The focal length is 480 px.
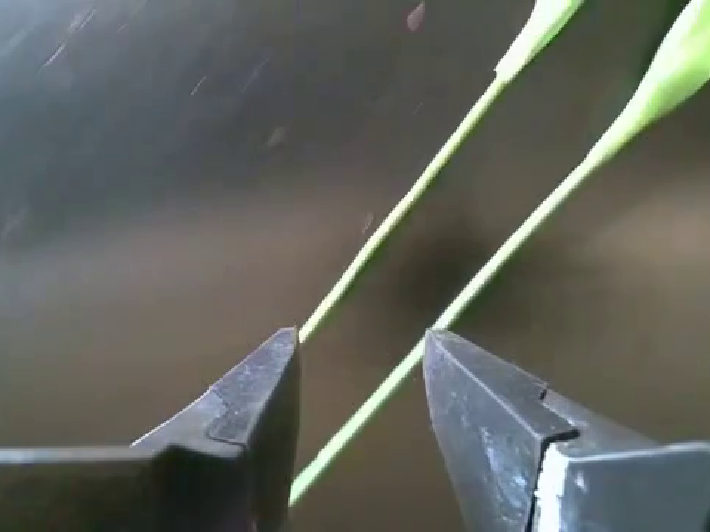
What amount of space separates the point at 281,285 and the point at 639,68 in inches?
6.11

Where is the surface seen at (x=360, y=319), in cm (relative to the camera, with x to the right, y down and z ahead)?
(0.2, 2.3, 20.1)

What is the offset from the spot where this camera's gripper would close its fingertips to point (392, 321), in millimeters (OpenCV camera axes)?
(11, 4, 89)

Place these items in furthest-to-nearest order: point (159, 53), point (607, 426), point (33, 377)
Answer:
point (33, 377), point (159, 53), point (607, 426)

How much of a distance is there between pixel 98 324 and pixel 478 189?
0.185 meters

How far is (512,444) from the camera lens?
0.069m

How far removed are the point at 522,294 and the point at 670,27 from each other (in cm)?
10.3

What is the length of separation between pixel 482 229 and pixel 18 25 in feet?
0.757

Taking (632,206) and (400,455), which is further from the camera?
(400,455)

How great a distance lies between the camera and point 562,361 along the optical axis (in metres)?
0.189

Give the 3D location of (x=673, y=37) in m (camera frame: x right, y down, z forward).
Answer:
(0.099, -0.071, 0.155)

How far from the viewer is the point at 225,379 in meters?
0.075

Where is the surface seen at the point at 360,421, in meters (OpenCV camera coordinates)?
(0.002, 0.067, 0.207)

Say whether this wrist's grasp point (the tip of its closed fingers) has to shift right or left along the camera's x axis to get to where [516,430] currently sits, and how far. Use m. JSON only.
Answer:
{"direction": "right", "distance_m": 0.018}

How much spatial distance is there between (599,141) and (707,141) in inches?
1.42

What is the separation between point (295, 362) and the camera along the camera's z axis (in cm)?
8.9

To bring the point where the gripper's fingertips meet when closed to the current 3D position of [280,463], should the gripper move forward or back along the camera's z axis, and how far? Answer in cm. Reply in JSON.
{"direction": "back", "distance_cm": 3.3}

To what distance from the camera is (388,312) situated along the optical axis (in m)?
0.198

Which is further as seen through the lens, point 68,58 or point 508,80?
point 68,58

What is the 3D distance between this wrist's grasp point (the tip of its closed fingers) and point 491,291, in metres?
0.094

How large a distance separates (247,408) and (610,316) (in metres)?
0.161

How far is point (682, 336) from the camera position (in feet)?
0.591

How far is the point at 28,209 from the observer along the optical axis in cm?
22.5

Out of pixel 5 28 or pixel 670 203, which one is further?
pixel 5 28

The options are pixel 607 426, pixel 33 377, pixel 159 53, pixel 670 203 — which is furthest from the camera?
pixel 33 377

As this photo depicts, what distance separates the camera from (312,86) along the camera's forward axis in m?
0.193

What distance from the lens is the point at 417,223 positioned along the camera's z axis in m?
0.192
